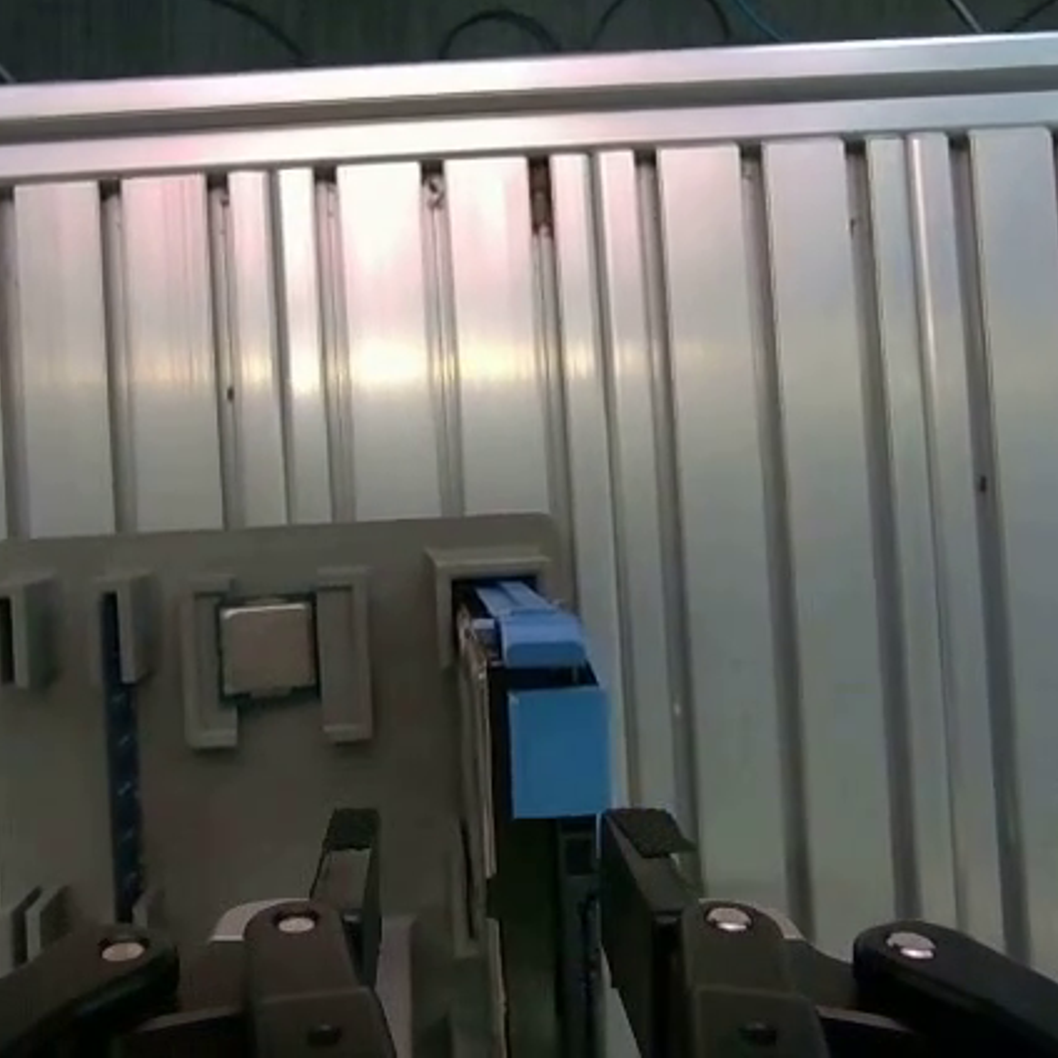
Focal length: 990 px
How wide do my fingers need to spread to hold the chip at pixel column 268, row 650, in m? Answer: It's about 0.032 metres across.
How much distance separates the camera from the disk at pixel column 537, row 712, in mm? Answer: Estimated at 204 millimetres.
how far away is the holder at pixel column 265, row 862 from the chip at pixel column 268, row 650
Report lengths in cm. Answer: Approximately 7.7 centimetres.
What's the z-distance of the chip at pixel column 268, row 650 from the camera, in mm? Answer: It's roughly 345 millimetres from the lens.
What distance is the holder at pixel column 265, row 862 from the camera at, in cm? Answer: The depth is 35.1 centimetres.
